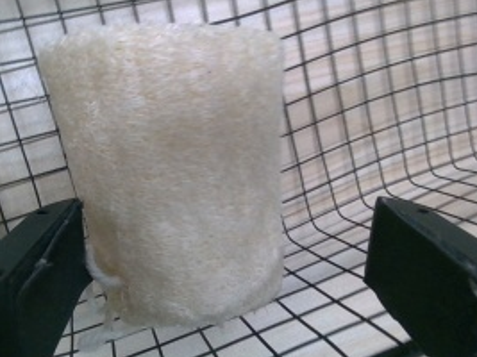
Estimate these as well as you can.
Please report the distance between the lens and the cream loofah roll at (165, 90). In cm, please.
~7.3cm

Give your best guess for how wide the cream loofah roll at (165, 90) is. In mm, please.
~45mm

